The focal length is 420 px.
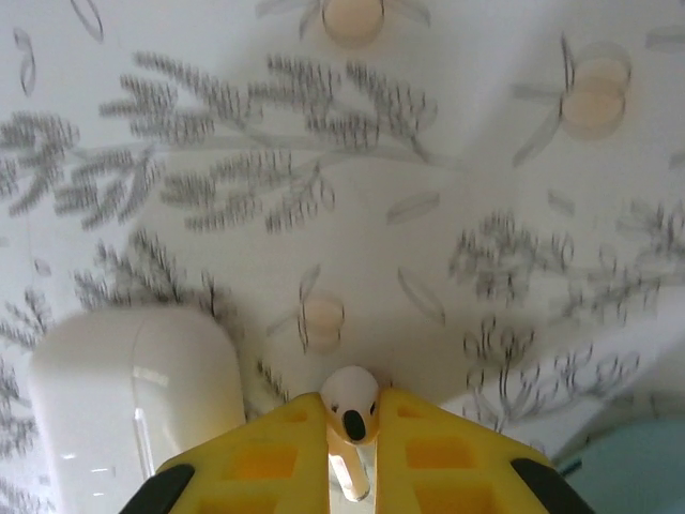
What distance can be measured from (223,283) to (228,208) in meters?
0.017

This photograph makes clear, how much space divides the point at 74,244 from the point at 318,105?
66mm

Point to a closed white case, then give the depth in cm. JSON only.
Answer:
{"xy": [134, 391], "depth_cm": 7.8}

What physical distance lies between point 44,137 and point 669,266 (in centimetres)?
13.4

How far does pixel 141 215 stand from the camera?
93mm

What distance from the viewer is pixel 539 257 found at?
0.083 m

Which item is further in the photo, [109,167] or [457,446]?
[109,167]

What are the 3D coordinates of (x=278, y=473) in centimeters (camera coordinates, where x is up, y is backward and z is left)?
(-3.8, -7.3, 1.2)

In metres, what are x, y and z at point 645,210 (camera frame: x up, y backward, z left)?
(0.009, -0.079, -0.057)

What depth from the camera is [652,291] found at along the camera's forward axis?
0.082m

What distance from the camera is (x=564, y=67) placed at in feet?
0.249

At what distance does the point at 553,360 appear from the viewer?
0.286ft

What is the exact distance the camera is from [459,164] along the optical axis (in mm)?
82

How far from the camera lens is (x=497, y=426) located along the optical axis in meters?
0.092

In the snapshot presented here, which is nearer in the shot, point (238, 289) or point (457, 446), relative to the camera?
point (457, 446)

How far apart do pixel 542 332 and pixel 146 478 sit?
0.085m

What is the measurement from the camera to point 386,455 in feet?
0.215
